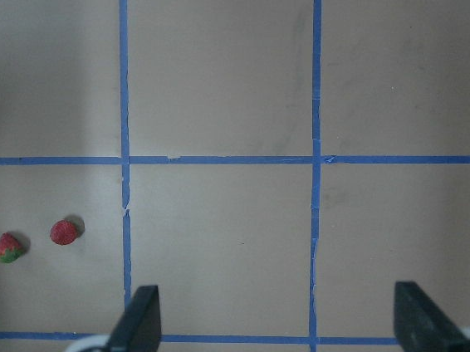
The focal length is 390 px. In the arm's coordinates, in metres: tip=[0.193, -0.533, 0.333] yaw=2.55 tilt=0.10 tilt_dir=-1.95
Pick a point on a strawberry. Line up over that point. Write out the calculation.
Strawberry: at (7, 250)
Spot straight below the gripper: (263, 197)
Offset right in the picture ≈ -0.322 m
Offset up in the picture ≈ -0.057 m
Picture right, in the arm's axes = (cos(yaw), sin(yaw)) = (cos(2.55), sin(2.55)) = (-0.830, 0.558)
Picture up, in the arm's axes = (-sin(yaw), cos(yaw)) = (-0.558, -0.830)
Move = offset right × picture right + offset up × picture up = -0.322 × (-0.830, 0.558) + (-0.057) × (-0.558, -0.830) = (0.299, -0.132) m
New position = tip + move = (0.193, -0.533) + (0.299, -0.132) = (0.492, -0.665) m
Length of the move = √(0.299² + (-0.132)²) = 0.327 m
Already lined up (within 0.02 m)? 0.327 ≥ 0.02, so no
